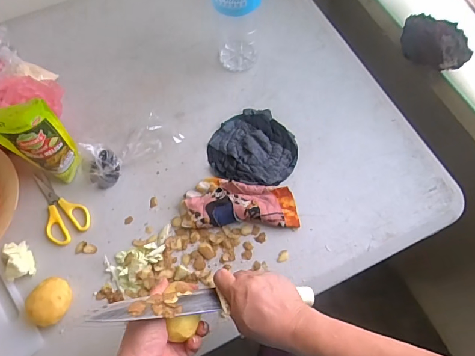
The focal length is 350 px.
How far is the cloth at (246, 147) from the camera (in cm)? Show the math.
Edges: (206, 148), (298, 148)
Real span ≈ 15.6 cm
Apparent span = 298 - 206 = 92 px
Depth = focal length × real span / apparent span = 350 × 15.6 / 92 = 59.3 cm
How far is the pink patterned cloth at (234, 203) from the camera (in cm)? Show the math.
Edges: (183, 202), (295, 203)
Real span ≈ 17.8 cm
Apparent span = √((295 - 183)² + (203 - 202)²) = 112 px
Depth = focal length × real span / apparent span = 350 × 17.8 / 112 = 55.6 cm
